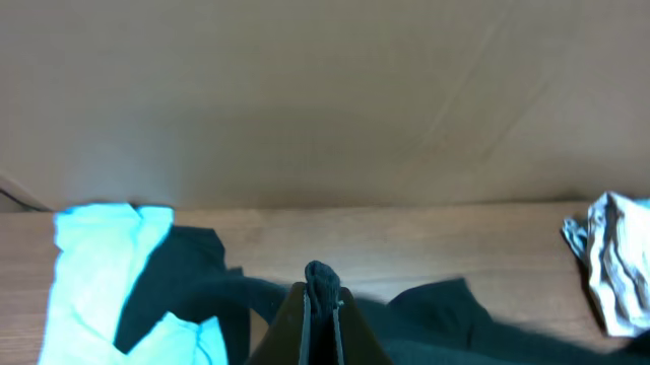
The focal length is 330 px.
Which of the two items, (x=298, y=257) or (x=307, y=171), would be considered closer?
(x=307, y=171)

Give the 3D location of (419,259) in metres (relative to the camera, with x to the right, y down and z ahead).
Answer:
(0.187, 0.151, 0.656)

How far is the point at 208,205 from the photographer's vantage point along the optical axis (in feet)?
2.173

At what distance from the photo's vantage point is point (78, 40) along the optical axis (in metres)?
0.343

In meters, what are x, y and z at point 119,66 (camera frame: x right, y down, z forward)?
(-0.236, -0.134, 0.373)

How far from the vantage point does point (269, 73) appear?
0.398 metres

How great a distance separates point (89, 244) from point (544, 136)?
2.694ft

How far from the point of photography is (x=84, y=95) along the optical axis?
0.405 metres

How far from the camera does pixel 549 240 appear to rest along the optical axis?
70.7 cm

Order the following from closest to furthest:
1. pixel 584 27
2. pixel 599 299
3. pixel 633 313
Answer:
pixel 584 27, pixel 633 313, pixel 599 299

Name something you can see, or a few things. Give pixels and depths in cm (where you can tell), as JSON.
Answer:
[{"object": "brown wall", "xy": [325, 101], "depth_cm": 44.5}, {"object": "shirt", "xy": [324, 276]}]

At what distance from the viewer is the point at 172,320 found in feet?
1.744

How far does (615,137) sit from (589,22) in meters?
0.313

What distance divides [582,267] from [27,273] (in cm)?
105.4

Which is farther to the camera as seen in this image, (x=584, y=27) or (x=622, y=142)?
(x=622, y=142)

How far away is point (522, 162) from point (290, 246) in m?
0.472

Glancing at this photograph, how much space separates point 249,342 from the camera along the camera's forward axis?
0.536 metres

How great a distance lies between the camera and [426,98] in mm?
457
